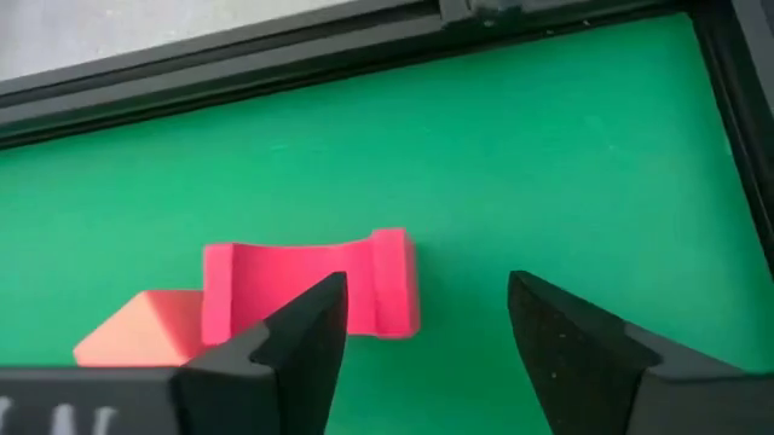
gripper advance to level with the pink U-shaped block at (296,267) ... 0.6 inches
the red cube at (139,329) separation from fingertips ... 3.4 inches
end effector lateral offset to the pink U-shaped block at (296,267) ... 1.6 inches to the left
